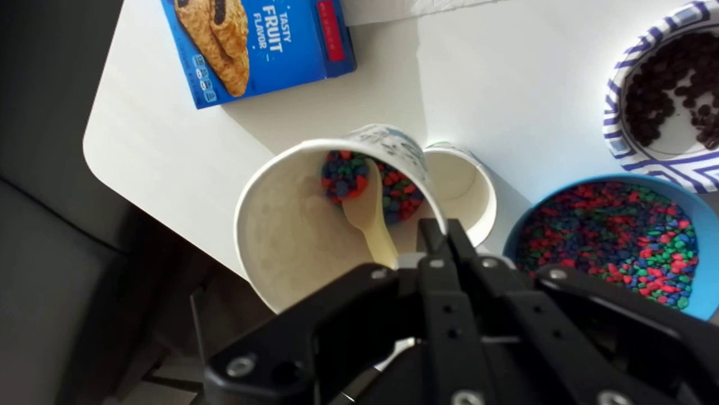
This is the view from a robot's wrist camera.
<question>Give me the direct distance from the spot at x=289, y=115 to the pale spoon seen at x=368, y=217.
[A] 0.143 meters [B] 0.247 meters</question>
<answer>B</answer>
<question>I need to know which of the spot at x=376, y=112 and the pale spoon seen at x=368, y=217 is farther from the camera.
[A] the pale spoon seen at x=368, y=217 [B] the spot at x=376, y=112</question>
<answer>B</answer>
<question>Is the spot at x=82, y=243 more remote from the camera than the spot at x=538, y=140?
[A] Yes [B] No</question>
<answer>A</answer>
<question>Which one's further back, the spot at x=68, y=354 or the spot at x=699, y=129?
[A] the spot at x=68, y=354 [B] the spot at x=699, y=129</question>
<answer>A</answer>
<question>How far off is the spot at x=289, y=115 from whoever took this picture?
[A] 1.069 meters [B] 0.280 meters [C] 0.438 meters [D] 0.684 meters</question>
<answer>C</answer>
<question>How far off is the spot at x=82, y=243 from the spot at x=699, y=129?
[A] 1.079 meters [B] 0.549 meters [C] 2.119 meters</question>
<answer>A</answer>
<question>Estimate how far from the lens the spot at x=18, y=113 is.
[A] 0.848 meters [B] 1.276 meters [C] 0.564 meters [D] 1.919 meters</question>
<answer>A</answer>
